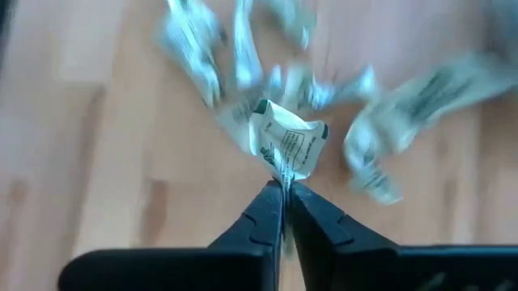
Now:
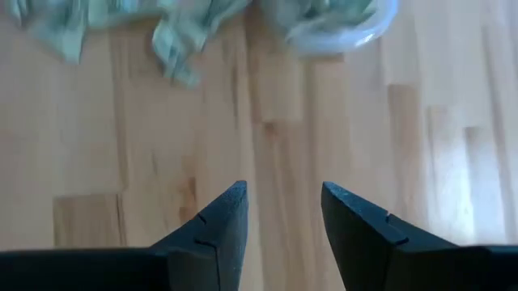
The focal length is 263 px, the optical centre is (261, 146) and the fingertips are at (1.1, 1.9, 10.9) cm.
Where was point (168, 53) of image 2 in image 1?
[359, 161]
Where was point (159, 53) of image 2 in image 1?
[347, 161]
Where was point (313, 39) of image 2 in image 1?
out of view
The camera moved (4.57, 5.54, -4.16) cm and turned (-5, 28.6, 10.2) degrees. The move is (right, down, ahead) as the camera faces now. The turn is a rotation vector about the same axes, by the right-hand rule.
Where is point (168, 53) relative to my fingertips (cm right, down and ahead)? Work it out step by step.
Same point in image 1: (359, 161)
Lens distortion: small
With the camera's turn undone = (359, 161) rotated by (5, -28.6, -10.2) degrees = (223, 132)
Parallax in y = 132 - 53 = 79 px
Pixels from centre = 132 - 146 = -14 px
Depth = (focal length × move down - pixels from centre × move ahead) / parallax = (263 × 5.54 - (-14) × (-4.16)) / 79 = (1457.02 - 58.24) / 79 = 1398.78 / 79 = 17.7 cm
Right of the camera = (x - centre x) × depth / focal length = (168 - 261) × 17.7 / 263 = -6.3 cm
Down from the camera = (y - centre y) × depth / focal length = (53 - 146) × 17.7 / 263 = -6.3 cm
Offset = (right, down, depth) - fingertips = (-6.3, -6.3, 17.7) - (1.1, 1.9, 10.9) = (-7.4, -8.2, 6.8) cm
Between the fingers? no
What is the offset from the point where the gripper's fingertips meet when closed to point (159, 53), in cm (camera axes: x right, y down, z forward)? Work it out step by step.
Same point in image 1: (347, 161)
Lens distortion: small
With the camera's turn undone = (347, 161) rotated by (5, -28.6, -10.2) degrees = (212, 134)
Parallax in y = 134 - 53 = 81 px
Pixels from centre = 134 - 146 = -12 px
Depth = (focal length × move down - pixels from centre × move ahead) / parallax = (263 × 5.54 - (-12) × (-4.16)) / 81 = (1457.02 - 49.92) / 81 = 1407.1 / 81 = 17.4 cm
Right of the camera = (x - centre x) × depth / focal length = (159 - 261) × 17.4 / 263 = -6.7 cm
Down from the camera = (y - centre y) × depth / focal length = (53 - 146) × 17.4 / 263 = -6.2 cm
Offset = (right, down, depth) - fingertips = (-6.7, -6.2, 17.4) - (1.1, 1.9, 10.9) = (-7.8, -8.1, 6.5) cm
Between the fingers? no
